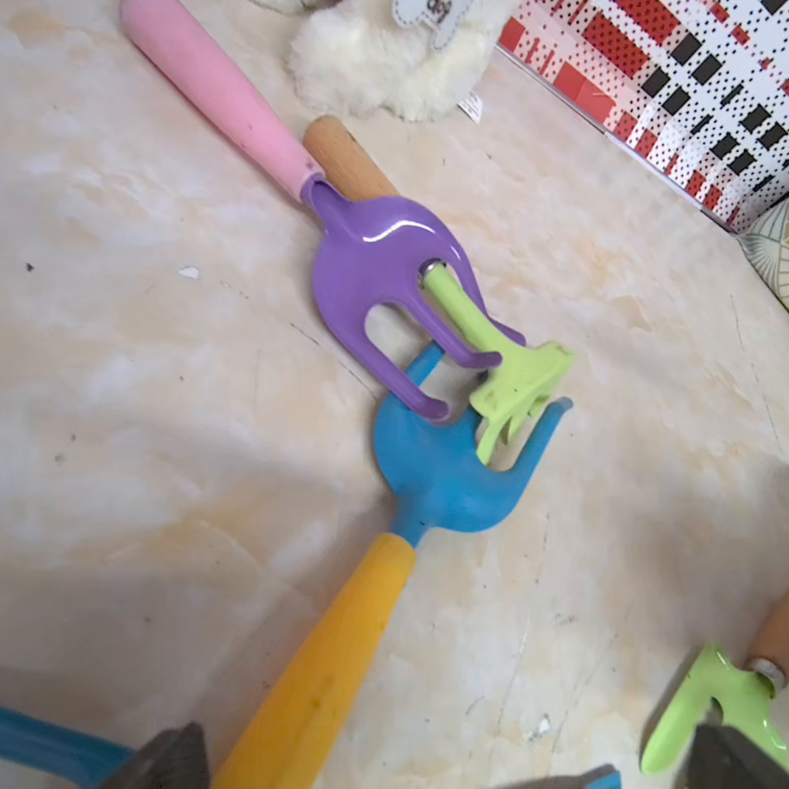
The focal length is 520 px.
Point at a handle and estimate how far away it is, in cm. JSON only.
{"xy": [268, 140], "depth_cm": 22.3}
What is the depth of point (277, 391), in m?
0.206
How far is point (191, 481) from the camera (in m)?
0.177
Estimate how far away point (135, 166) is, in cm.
20.8
